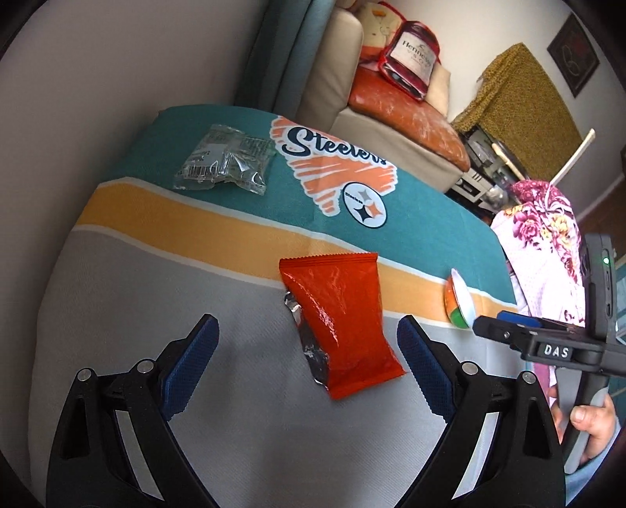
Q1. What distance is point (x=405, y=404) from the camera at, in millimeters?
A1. I'd say 162 millimeters.

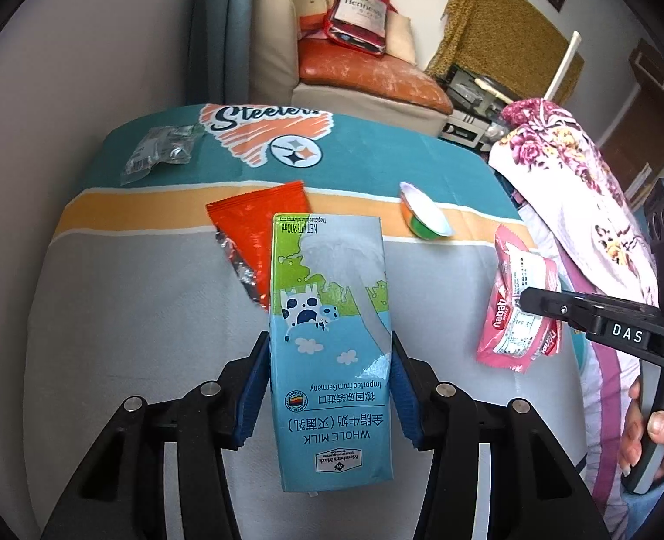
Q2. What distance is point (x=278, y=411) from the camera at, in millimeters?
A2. I'd say 90 millimeters.

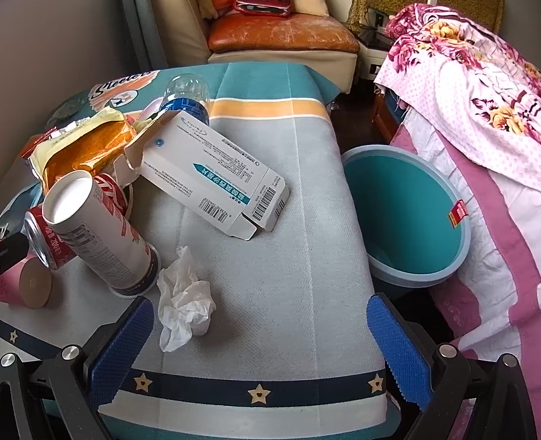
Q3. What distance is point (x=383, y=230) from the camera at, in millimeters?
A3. I'd say 514 millimeters.

